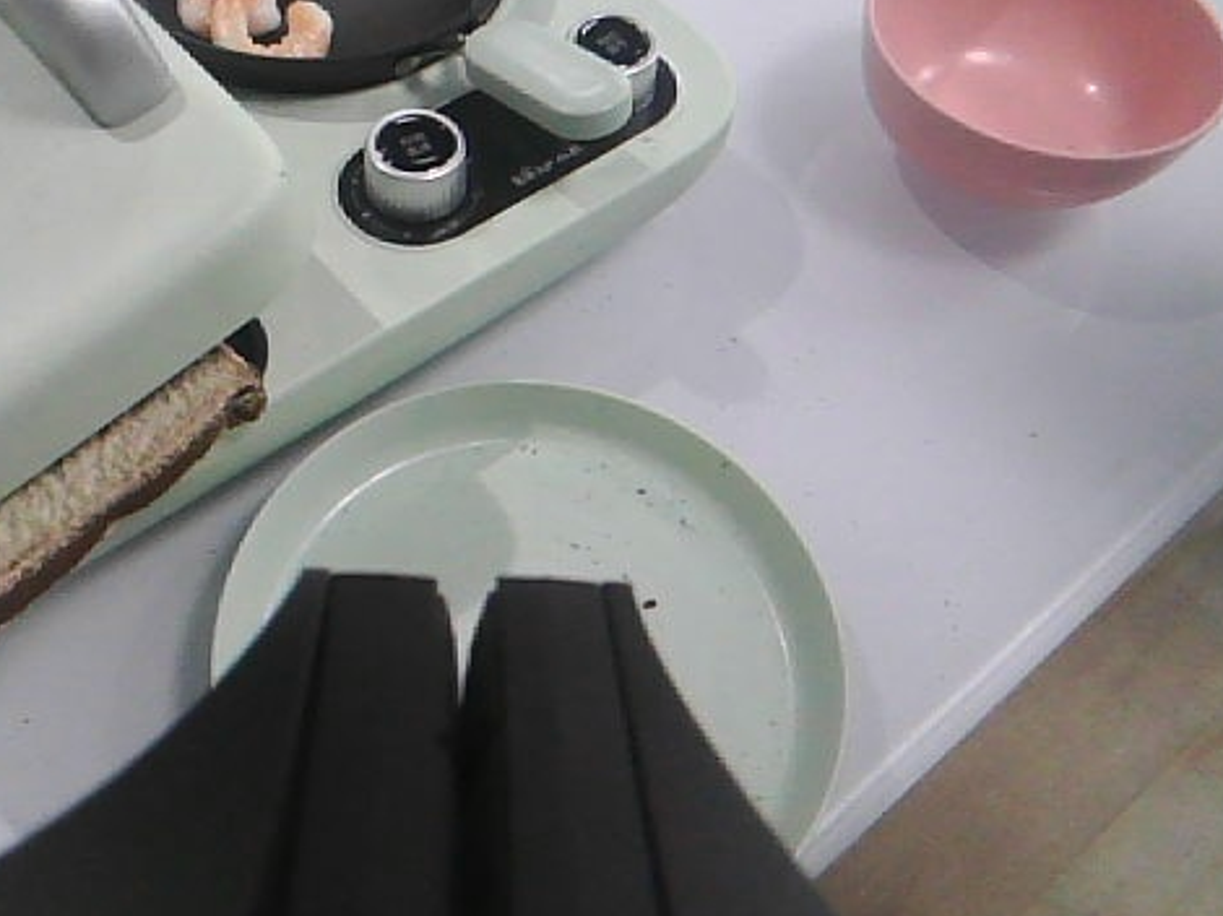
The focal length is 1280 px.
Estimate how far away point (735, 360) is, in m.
0.471
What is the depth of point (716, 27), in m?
0.574
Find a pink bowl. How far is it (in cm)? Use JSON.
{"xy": [1047, 66], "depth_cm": 54.1}
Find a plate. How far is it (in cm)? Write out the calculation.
Position in the image: (461, 487)
Edge pixels: (277, 493), (840, 660)
Size in the image = sqrt((840 - 277)^2 + (660 - 493)^2) = 587 px
True size: about 18.1 cm
Distance from the camera = focal length * true size / size in the image = 1280 * 18.1 / 587 = 39.5 cm
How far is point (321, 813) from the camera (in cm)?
8.2
